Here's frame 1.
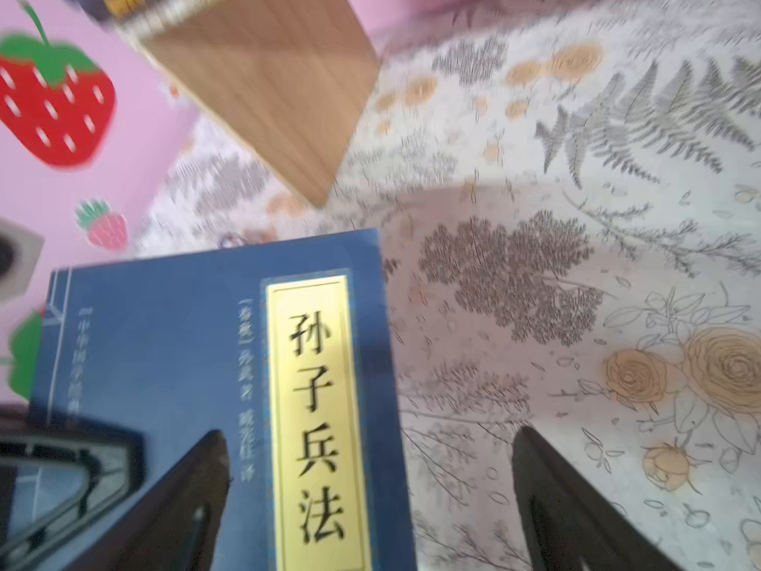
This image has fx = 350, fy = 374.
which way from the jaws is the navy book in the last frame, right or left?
left
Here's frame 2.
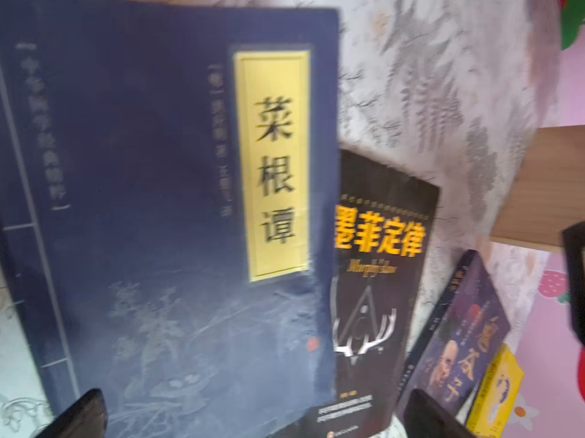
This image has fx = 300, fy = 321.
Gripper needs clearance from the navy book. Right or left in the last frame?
right
